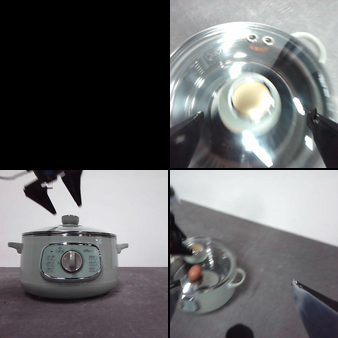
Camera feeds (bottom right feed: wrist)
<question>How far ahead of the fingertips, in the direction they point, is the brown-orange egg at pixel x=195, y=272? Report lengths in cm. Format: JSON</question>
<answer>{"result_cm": 36.5}</answer>
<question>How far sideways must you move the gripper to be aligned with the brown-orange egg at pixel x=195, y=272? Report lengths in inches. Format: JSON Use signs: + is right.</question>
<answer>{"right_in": -5.6}</answer>
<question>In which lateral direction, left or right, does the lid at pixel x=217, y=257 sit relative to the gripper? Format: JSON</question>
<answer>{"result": "left"}</answer>
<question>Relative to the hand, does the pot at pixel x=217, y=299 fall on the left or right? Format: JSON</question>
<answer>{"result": "left"}</answer>
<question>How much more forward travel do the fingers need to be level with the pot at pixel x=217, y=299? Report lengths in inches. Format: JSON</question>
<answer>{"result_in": 10.7}</answer>
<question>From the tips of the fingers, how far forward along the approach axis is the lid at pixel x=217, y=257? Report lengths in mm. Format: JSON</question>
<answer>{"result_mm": 408}</answer>
